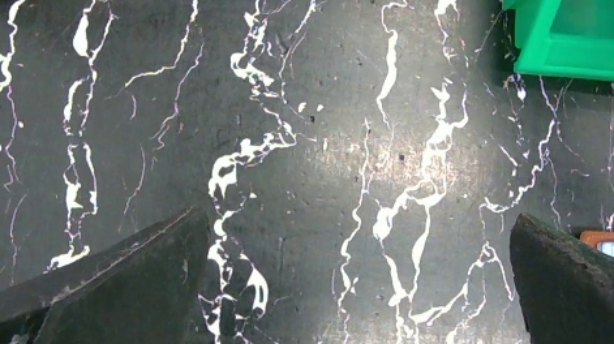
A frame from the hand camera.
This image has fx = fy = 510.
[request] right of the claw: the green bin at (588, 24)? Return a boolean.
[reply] true
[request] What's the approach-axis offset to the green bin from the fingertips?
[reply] 226 mm
